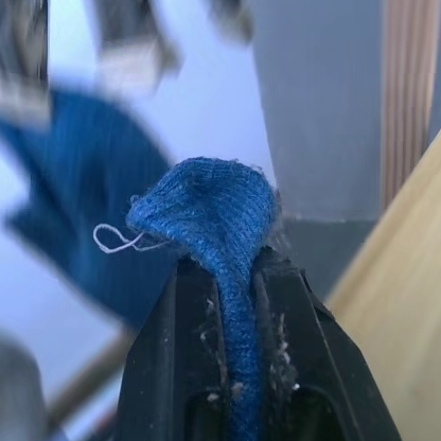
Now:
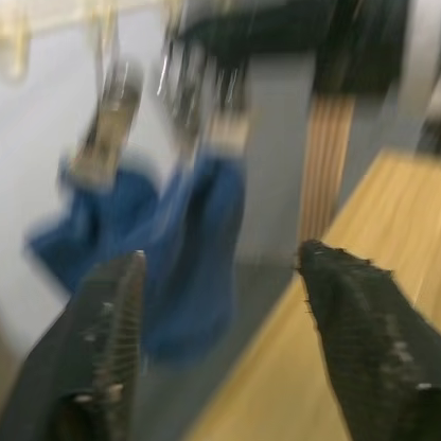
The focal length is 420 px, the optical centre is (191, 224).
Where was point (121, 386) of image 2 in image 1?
on the gripper
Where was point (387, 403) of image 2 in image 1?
on the gripper
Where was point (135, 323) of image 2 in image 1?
on the gripper
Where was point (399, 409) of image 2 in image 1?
on the gripper
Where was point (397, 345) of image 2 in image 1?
on the gripper
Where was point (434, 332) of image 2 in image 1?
on the gripper
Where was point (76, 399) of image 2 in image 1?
on the gripper
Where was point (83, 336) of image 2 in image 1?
on the gripper
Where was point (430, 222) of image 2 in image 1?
out of view
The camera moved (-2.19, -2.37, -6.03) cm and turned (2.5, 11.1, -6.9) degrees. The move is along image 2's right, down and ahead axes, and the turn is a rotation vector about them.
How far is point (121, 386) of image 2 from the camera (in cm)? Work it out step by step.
Match in image 1: it moves with the camera, so can't triangulate
Depth by eye ≈ 6.7 cm
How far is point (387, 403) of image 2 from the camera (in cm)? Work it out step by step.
Match in image 1: it moves with the camera, so can't triangulate
Depth by eye ≈ 6.3 cm
